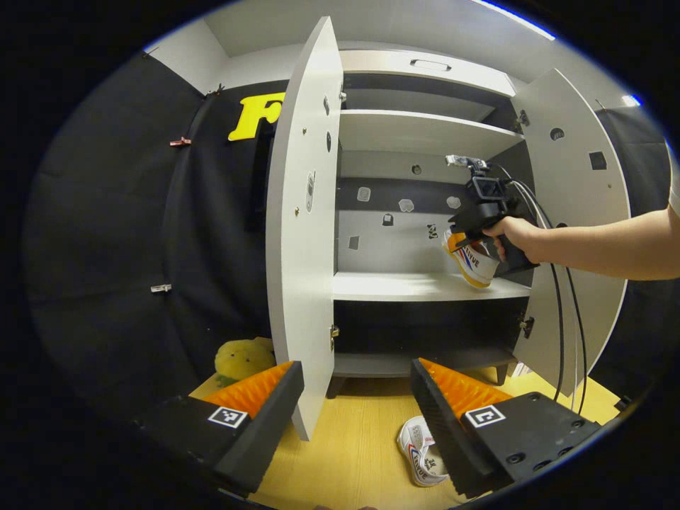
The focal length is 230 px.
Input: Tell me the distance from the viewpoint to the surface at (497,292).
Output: 16 inches
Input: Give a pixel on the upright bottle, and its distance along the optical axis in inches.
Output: There isn't an upright bottle in this view.
